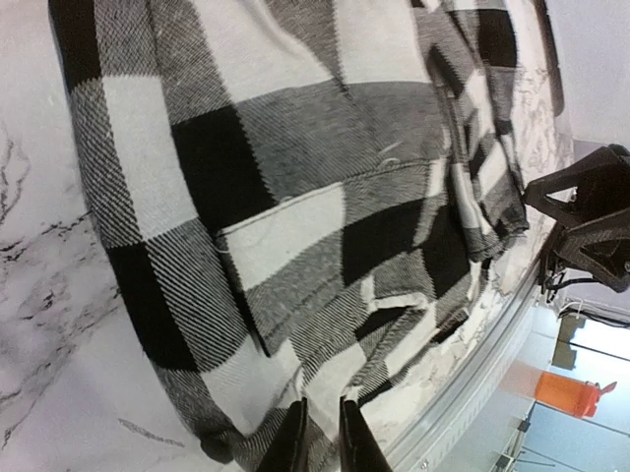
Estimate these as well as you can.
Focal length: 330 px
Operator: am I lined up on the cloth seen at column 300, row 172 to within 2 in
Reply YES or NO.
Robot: NO
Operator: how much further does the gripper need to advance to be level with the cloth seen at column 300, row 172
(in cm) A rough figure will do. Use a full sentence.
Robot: Along the tool axis, the cloth seen at column 300, row 172 sits beyond the tool tip by 3 cm.
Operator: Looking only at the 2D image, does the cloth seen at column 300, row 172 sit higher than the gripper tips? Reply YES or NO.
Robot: YES.
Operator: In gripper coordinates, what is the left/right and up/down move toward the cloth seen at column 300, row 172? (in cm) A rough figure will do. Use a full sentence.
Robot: To line the gripper up with the cloth seen at column 300, row 172 in its own frame, it should move 1 cm left and 7 cm up.
